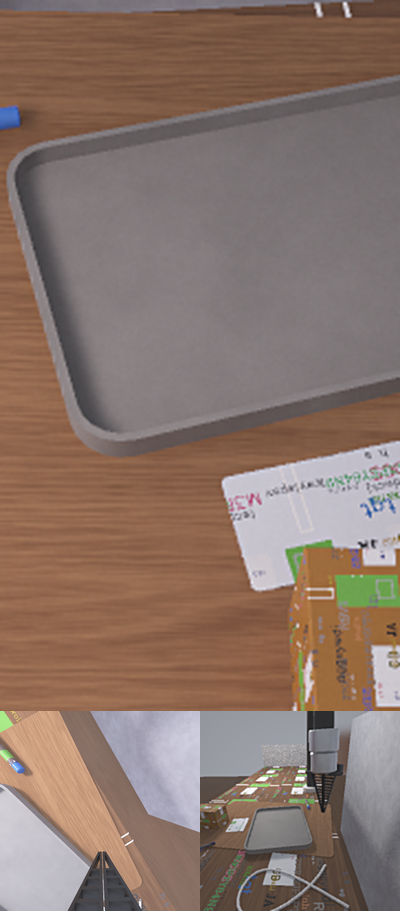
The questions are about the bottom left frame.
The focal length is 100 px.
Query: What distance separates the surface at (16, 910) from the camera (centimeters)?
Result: 18.4 cm
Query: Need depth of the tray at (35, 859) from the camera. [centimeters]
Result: 17.1 cm
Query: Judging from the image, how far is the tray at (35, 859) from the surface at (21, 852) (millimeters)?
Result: 27 mm
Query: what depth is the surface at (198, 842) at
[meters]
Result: 1.071 m
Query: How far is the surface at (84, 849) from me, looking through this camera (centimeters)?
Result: 17.5 cm
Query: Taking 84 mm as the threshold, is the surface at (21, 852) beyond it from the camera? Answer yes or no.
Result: yes
